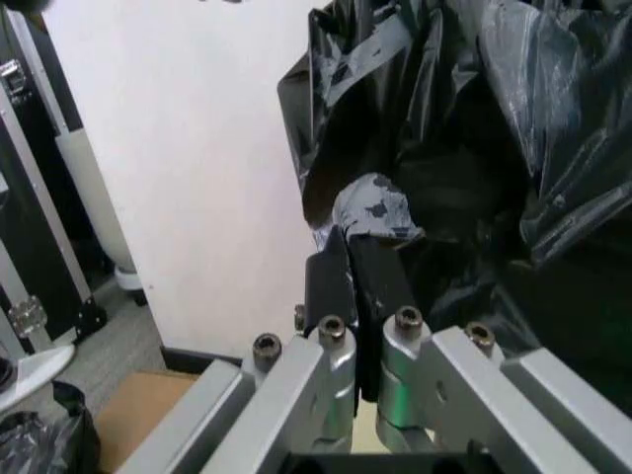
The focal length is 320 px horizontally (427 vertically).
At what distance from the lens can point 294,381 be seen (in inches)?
2.83

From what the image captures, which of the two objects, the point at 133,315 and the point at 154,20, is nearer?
the point at 154,20

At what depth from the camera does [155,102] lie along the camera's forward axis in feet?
1.900

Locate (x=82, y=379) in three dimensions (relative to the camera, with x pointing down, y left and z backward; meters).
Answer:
(0.302, 0.664, -0.914)

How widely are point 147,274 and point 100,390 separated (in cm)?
31.2

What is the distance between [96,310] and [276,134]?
3.284ft

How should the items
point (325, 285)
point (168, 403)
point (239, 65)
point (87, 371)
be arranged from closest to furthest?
point (325, 285), point (239, 65), point (168, 403), point (87, 371)

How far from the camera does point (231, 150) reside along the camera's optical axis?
55.0 cm

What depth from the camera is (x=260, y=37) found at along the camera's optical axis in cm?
46.0

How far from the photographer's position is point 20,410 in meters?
0.866

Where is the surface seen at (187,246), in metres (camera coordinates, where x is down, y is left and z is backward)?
(0.011, 0.269, -0.682)

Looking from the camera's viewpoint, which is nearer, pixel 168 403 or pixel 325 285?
pixel 325 285

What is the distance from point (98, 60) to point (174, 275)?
352 millimetres

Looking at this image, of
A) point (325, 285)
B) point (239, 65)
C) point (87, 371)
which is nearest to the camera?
point (325, 285)

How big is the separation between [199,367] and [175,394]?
100 millimetres

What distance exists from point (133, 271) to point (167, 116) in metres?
0.736

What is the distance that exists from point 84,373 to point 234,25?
0.903 meters

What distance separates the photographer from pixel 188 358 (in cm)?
81.4

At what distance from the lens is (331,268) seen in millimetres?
117

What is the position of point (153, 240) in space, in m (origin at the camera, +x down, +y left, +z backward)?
(0.002, 0.361, -0.721)

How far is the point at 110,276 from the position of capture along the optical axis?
1.442 metres

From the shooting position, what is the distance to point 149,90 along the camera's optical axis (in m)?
0.574
